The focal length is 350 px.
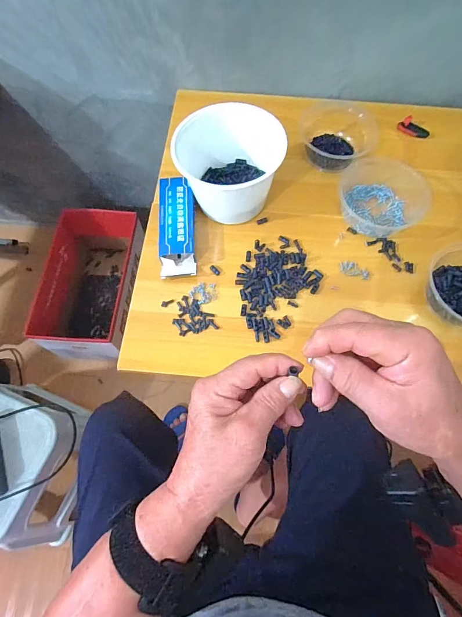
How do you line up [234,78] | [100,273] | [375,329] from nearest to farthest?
1. [375,329]
2. [234,78]
3. [100,273]

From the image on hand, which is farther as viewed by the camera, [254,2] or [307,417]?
[254,2]

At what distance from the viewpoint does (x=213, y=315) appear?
1.746 feet

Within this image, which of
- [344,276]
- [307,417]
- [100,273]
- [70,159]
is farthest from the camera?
[100,273]

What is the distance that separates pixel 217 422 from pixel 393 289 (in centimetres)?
41.4

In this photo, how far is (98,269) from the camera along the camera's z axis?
1110mm

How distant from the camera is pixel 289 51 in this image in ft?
2.031

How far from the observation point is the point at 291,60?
24.81 inches

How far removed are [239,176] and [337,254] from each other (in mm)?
219

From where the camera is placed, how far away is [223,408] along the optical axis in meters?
0.254

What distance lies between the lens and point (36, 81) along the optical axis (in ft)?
2.400

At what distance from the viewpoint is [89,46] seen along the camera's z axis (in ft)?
2.158

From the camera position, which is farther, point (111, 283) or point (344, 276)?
point (111, 283)

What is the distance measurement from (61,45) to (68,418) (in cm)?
73.4

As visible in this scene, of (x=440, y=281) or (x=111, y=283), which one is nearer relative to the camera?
(x=440, y=281)

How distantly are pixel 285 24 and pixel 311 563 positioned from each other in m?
0.808

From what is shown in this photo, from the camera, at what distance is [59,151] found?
0.907 meters

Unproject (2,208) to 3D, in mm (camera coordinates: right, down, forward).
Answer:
(-772, -339, 1177)

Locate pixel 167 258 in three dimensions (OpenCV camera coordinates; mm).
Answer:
(-100, -78, 548)

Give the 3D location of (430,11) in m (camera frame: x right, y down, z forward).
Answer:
(0.323, -0.480, 0.563)

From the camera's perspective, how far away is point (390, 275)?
0.551m

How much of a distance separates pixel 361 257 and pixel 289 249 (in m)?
0.116

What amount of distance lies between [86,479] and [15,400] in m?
0.381
